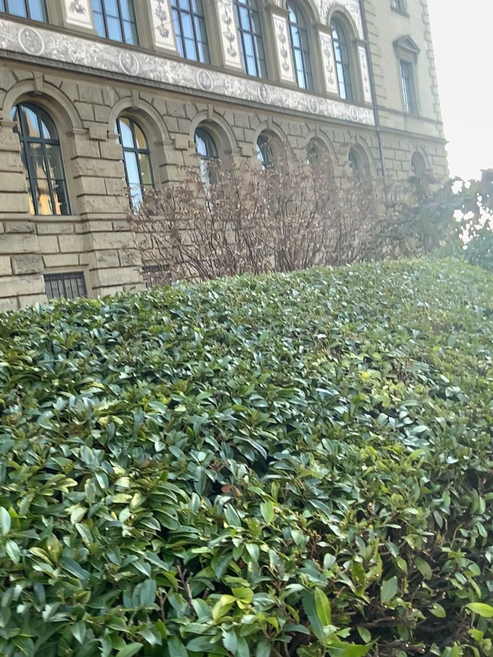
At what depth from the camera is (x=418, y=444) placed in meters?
2.07

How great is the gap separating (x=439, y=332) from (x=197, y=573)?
2042mm

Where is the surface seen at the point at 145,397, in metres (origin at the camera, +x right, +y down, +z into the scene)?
(-0.32, 0.21, 1.95)

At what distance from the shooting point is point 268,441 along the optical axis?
1947mm

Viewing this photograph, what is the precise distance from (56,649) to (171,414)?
804 mm

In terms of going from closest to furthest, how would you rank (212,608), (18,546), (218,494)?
(212,608) → (18,546) → (218,494)

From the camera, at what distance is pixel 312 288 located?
3.20 metres

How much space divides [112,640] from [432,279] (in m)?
3.20

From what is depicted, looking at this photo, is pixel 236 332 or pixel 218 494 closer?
pixel 218 494

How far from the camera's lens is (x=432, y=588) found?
1.91 meters

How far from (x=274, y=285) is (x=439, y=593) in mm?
1694

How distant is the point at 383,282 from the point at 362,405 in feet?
5.05

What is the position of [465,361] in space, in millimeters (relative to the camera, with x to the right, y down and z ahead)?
(985, 150, 2807)

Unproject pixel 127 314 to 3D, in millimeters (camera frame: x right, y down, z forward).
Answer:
(-468, -53, 2453)

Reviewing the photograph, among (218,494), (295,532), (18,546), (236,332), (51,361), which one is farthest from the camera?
(236,332)

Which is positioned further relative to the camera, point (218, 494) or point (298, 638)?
point (218, 494)

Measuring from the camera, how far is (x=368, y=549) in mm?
1692

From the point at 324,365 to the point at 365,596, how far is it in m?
0.94

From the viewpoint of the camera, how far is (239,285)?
3186mm

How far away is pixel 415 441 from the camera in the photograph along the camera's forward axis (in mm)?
2090

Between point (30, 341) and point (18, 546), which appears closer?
point (18, 546)

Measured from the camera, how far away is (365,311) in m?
3.10

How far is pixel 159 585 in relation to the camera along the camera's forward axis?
4.54ft
